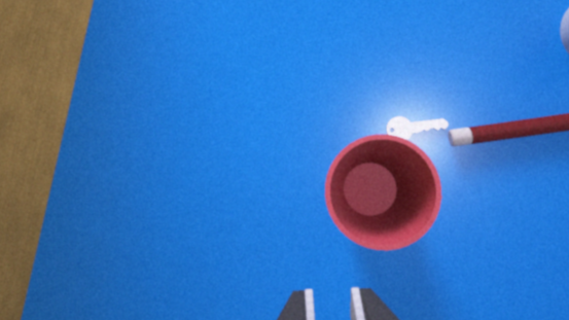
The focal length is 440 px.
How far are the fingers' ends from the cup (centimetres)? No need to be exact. 22
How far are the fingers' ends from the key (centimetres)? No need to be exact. 24
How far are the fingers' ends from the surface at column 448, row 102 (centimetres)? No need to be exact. 26
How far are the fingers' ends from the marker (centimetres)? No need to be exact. 27
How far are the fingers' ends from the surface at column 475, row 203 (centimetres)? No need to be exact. 24
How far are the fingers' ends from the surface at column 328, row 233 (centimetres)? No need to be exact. 22
